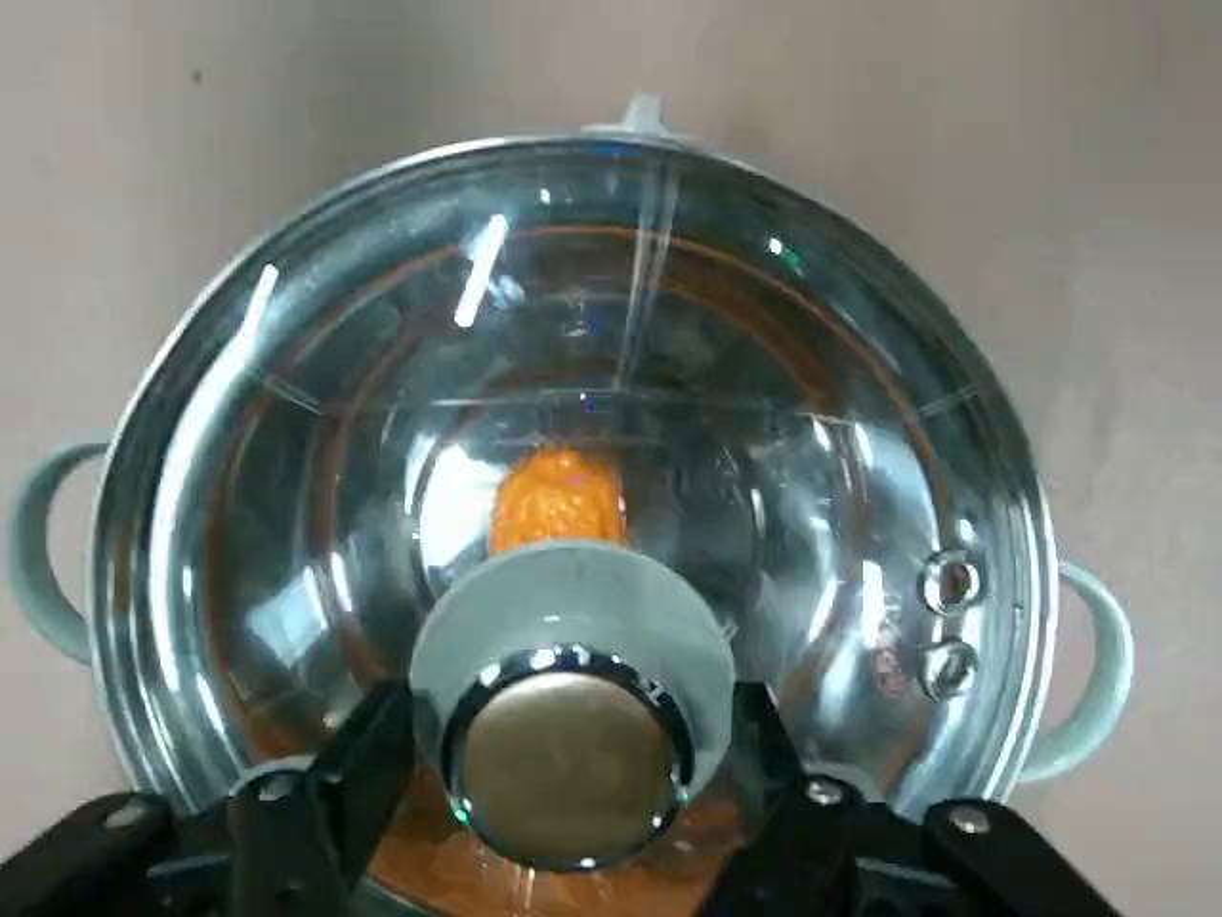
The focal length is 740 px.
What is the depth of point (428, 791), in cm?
19.3
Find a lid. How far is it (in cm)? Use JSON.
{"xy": [631, 304], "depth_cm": 21.3}
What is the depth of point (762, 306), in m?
0.202
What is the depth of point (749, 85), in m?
0.289
